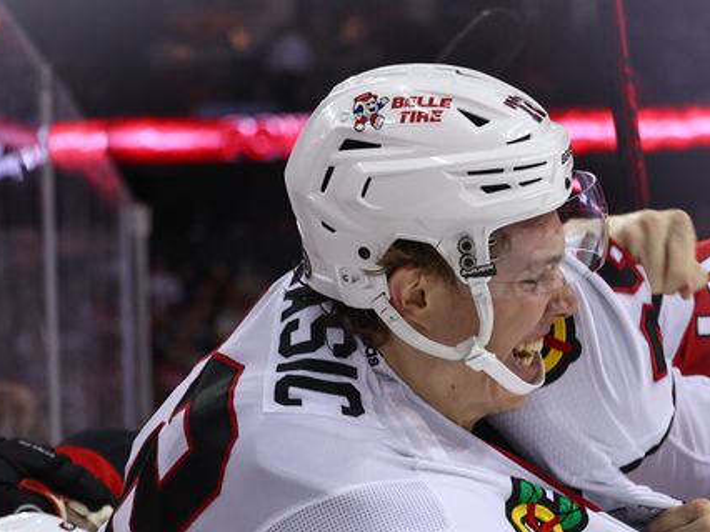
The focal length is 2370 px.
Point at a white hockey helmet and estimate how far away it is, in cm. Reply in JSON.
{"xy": [432, 189], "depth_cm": 222.0}
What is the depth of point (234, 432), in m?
2.201
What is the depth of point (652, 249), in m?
2.607
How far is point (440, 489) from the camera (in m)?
2.187
